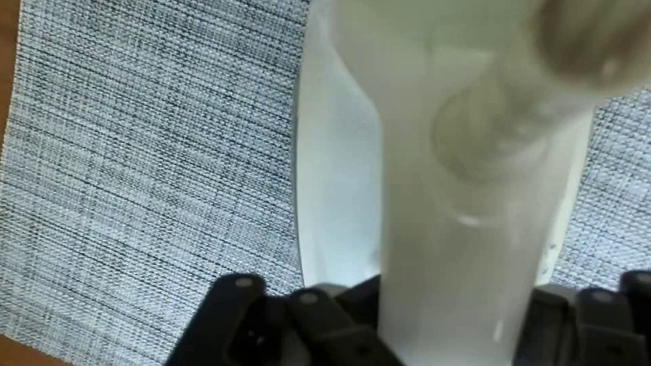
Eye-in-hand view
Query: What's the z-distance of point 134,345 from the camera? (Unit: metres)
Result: 0.317
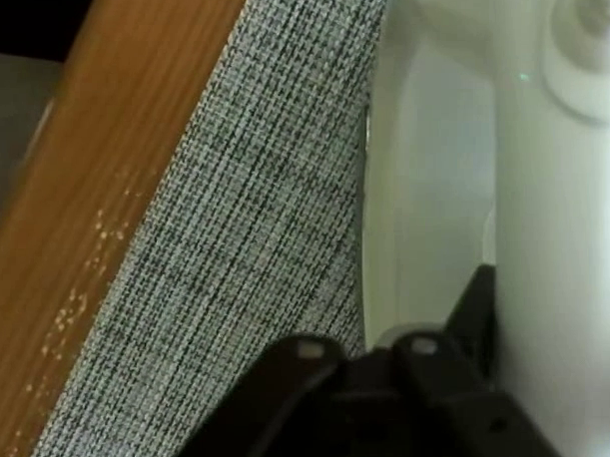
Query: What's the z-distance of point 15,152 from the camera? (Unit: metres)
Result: 0.957
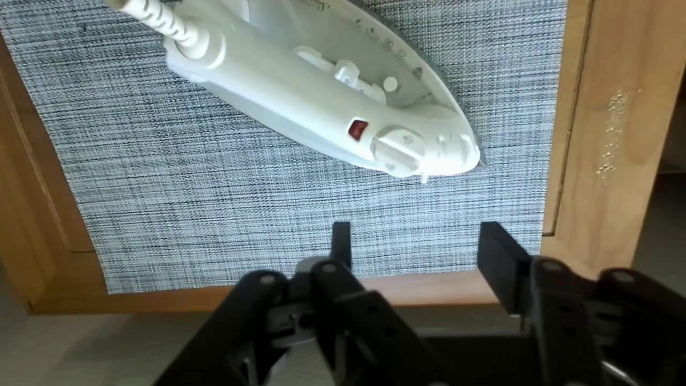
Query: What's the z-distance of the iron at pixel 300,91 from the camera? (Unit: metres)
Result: 0.202
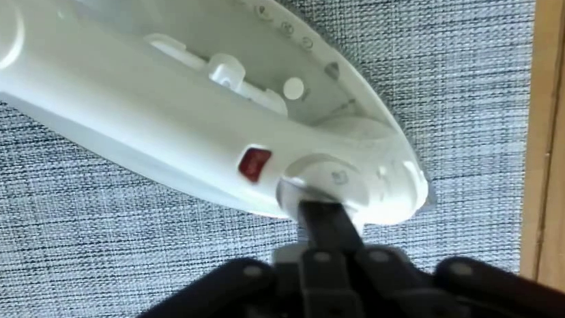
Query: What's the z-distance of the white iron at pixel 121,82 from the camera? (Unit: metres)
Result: 0.149
